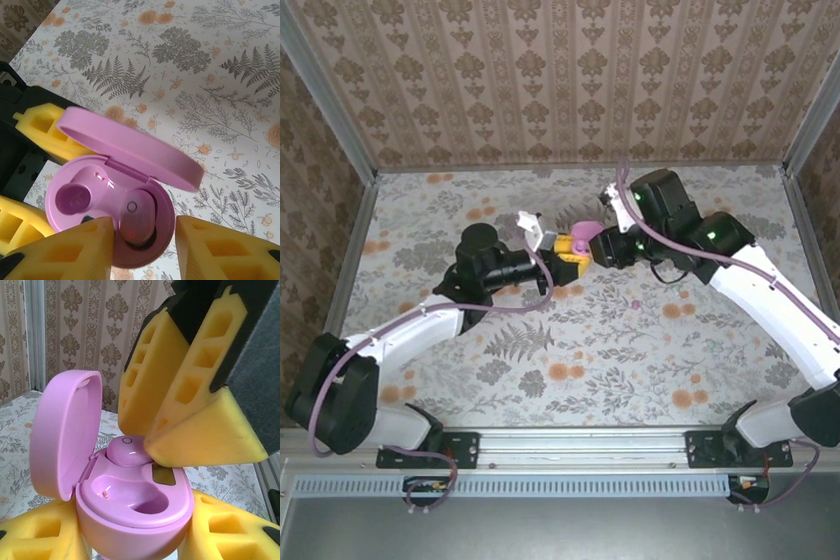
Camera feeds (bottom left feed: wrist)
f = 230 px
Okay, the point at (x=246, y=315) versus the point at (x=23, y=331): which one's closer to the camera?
the point at (x=246, y=315)
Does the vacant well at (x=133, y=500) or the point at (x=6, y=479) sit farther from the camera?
the point at (x=6, y=479)
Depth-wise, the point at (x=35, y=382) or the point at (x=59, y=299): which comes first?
the point at (x=59, y=299)
